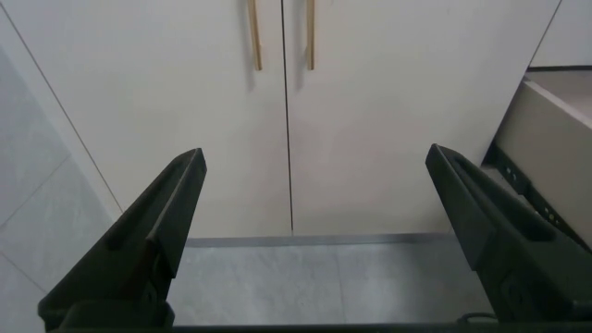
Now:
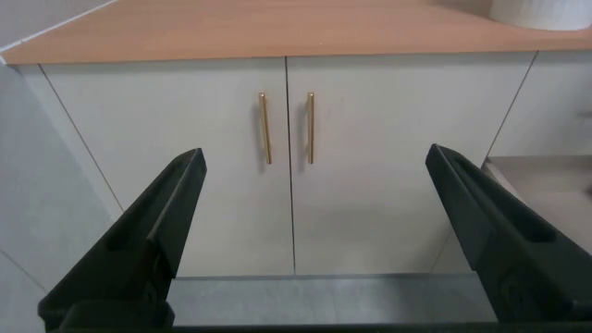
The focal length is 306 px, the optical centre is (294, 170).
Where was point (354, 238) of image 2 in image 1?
[362, 186]
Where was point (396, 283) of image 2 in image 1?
[407, 248]
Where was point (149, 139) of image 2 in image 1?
[110, 40]
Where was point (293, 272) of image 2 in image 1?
[291, 233]
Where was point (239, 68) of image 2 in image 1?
out of view
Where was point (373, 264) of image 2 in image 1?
[382, 221]
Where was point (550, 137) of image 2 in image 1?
out of view
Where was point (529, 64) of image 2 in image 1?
out of view
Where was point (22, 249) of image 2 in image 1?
out of view
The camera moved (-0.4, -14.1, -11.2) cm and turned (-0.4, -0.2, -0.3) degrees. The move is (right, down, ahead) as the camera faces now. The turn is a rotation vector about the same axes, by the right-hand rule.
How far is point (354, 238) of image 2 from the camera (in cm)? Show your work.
Match in image 1: (362, 186)
Lens distortion: small
With the camera's turn undone = (362, 186) rotated by (0.4, 0.2, 0.3) degrees = (363, 184)
Parallax in y = 184 - 238 = -54 px
Pixels from centre = 184 - 170 = 14 px
Depth = (focal length * move down - pixels from centre * move ahead) / parallax = (306 * (-14.1) - 14 * (-11.2)) / (-54) = (-4314.6 - (-156.8)) / (-54) = -4157.8 / (-54) = 77.0 cm
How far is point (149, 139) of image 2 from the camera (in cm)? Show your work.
Match in image 1: (110, 40)
Lens distortion: small
With the camera's turn undone = (110, 40) rotated by (0.4, 0.2, 0.3) degrees = (112, 37)
Parallax in y = 37 - 139 = -102 px
Pixels from centre = 37 - 170 = -133 px
Depth = (focal length * move down - pixels from centre * move ahead) / parallax = (306 * (-14.1) - (-133) * (-11.2)) / (-102) = (-4314.6 - 1489.6) / (-102) = -5804.2 / (-102) = 56.9 cm
